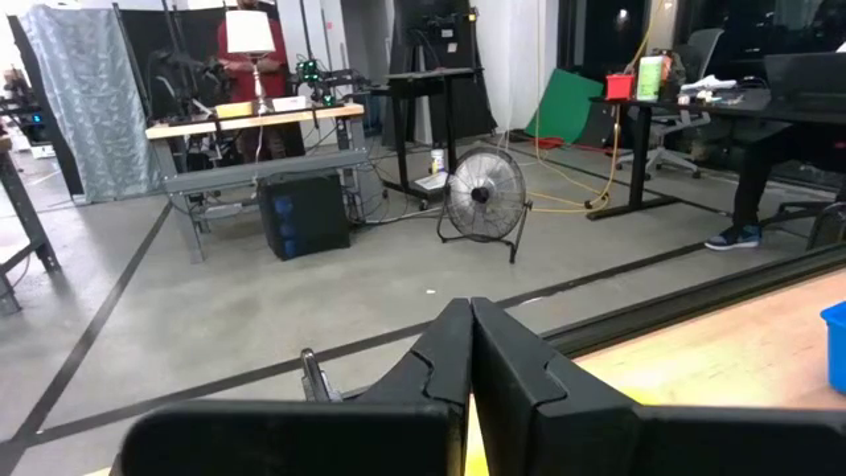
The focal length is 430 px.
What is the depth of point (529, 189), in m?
3.388
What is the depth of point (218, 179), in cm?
239.9
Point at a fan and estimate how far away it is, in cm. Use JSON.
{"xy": [485, 204], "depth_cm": 232.8}
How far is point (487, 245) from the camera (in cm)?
252.3
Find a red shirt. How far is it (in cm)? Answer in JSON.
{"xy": [242, 77], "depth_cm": 263.2}
